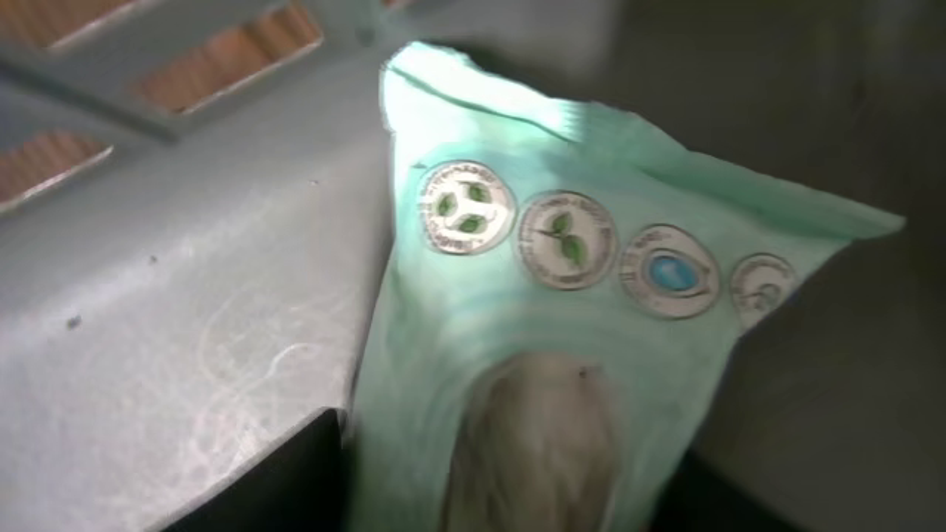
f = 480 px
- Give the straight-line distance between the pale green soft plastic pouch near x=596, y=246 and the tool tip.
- Close to 4.7 cm.
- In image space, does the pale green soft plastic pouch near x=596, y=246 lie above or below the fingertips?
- The pale green soft plastic pouch near x=596, y=246 appears above the fingertips in the photo.
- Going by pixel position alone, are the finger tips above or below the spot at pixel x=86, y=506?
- The finger tips appear above the spot at pixel x=86, y=506 in the photo.
